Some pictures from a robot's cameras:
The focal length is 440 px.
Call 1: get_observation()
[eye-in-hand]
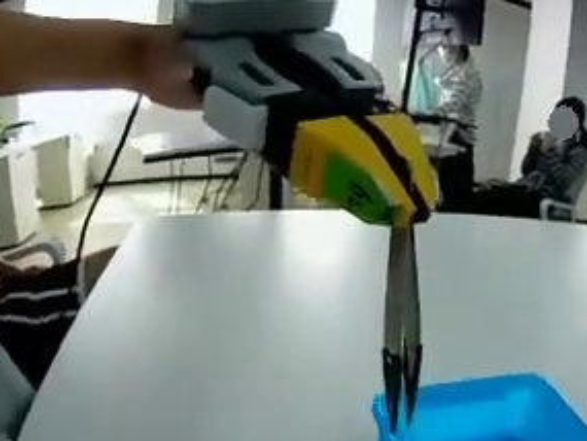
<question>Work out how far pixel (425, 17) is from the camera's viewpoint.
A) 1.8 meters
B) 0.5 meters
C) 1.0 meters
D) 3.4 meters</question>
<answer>A</answer>
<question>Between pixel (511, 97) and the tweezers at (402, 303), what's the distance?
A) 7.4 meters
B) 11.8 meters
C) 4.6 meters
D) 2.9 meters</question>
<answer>C</answer>
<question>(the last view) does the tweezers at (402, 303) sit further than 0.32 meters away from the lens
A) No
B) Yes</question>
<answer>A</answer>
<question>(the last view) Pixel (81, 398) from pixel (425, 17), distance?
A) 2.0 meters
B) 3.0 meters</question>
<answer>A</answer>
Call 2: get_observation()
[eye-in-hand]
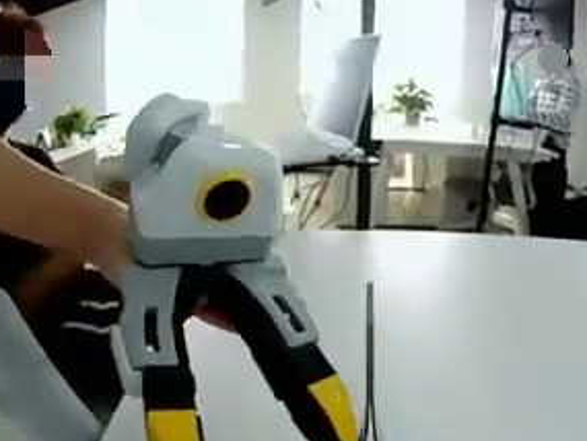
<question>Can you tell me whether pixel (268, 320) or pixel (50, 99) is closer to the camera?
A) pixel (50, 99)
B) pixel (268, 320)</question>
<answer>B</answer>
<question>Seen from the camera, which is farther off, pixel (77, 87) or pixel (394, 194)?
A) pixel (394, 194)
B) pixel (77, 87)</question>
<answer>B</answer>
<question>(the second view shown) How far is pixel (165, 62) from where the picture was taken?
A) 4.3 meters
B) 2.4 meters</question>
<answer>A</answer>
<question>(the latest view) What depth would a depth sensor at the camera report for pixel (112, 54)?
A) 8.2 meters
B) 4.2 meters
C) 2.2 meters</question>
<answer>B</answer>
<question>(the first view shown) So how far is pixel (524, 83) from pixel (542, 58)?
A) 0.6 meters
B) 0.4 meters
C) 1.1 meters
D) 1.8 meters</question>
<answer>B</answer>
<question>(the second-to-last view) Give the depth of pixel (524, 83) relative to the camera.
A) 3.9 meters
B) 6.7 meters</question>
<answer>A</answer>
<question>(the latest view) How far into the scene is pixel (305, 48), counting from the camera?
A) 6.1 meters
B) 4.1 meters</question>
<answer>B</answer>
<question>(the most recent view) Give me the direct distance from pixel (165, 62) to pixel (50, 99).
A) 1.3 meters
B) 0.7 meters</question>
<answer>A</answer>
